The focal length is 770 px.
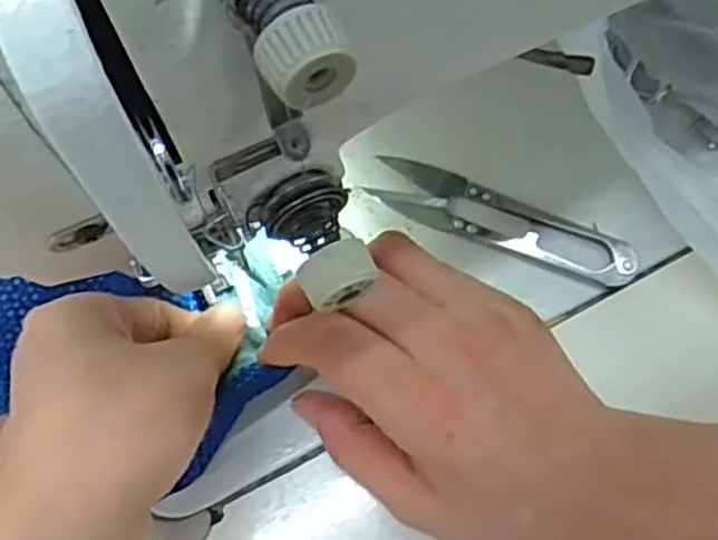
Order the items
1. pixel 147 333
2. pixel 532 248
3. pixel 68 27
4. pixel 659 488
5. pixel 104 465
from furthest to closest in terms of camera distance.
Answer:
pixel 532 248 > pixel 147 333 > pixel 659 488 > pixel 104 465 > pixel 68 27

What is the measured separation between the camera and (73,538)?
0.179 metres

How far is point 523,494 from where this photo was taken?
246 millimetres

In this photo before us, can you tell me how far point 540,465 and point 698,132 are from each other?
0.592ft

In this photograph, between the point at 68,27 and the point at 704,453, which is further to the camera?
the point at 704,453

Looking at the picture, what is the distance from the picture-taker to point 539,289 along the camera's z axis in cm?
32.7

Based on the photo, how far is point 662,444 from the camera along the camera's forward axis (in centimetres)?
26.1

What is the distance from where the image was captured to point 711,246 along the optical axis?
0.977 feet

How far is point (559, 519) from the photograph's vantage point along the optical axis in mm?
249

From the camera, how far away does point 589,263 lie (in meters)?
0.326

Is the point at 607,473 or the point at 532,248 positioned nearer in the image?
the point at 607,473

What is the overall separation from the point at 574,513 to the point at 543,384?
0.139 ft

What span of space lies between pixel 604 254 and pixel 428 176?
0.268 feet

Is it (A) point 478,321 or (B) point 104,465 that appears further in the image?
(A) point 478,321

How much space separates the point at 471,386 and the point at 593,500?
0.056 meters

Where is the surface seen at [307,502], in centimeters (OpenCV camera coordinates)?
(-2.0, 9.0, 29.8)

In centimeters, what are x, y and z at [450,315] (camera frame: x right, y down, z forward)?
(3.1, 1.5, 26.1)

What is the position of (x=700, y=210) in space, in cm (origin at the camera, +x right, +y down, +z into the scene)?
(13.2, -2.3, 29.7)

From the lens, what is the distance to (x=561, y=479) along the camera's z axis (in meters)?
0.250

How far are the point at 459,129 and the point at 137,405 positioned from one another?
0.203 meters

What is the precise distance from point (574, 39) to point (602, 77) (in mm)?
19

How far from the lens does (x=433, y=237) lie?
13.03 inches

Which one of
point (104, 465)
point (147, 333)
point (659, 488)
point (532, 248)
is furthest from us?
point (532, 248)
